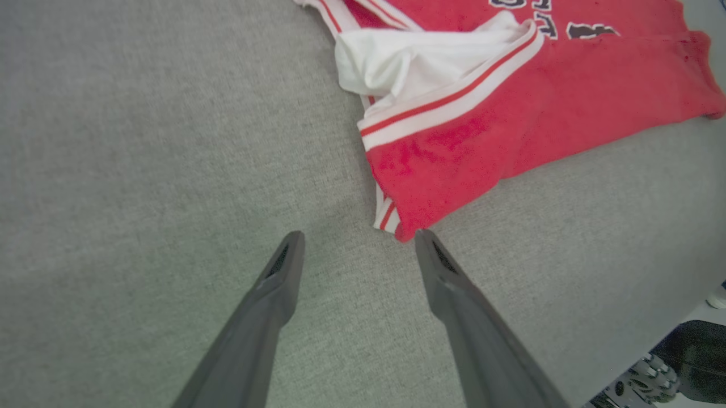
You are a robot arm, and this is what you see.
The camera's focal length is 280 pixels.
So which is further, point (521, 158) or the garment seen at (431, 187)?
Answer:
point (521, 158)
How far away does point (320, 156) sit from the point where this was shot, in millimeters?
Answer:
Maybe 165 millimeters.
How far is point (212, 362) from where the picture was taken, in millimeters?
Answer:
It's about 60 millimeters away.
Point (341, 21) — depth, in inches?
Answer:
That's 7.0 inches.
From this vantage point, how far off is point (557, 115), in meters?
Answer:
Approximately 0.202 meters.
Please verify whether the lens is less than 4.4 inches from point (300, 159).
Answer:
No
